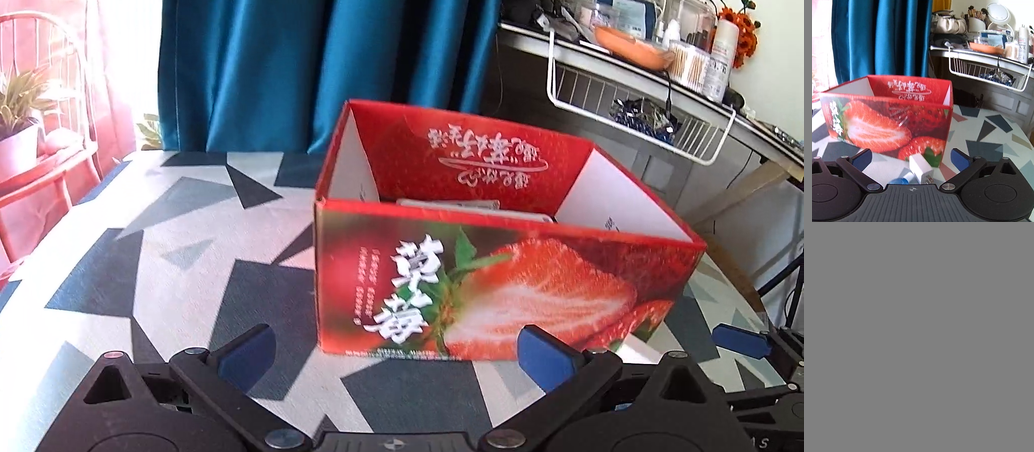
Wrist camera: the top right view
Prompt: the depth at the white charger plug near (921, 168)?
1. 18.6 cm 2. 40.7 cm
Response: 1. 18.6 cm

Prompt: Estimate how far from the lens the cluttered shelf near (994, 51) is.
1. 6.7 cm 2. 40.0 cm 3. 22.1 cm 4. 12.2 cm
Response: 2. 40.0 cm

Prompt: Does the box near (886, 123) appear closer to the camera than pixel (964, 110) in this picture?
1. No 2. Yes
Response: 2. Yes

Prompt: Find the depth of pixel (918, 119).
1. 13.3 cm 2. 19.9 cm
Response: 2. 19.9 cm

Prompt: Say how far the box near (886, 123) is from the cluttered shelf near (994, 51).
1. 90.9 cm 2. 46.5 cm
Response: 2. 46.5 cm

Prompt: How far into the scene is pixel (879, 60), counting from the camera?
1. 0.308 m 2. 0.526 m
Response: 2. 0.526 m

